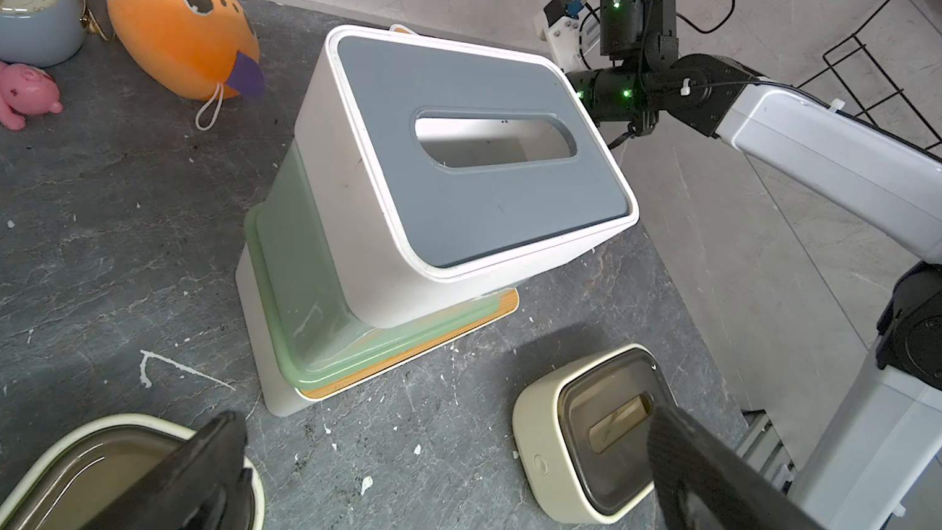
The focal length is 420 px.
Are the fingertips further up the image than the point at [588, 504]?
Yes

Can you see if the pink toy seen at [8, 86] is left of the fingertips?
Yes

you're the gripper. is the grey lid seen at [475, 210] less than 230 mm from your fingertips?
Yes

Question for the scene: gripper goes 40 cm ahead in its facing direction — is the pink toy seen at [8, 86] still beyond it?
No

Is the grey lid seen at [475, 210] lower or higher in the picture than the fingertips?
Higher

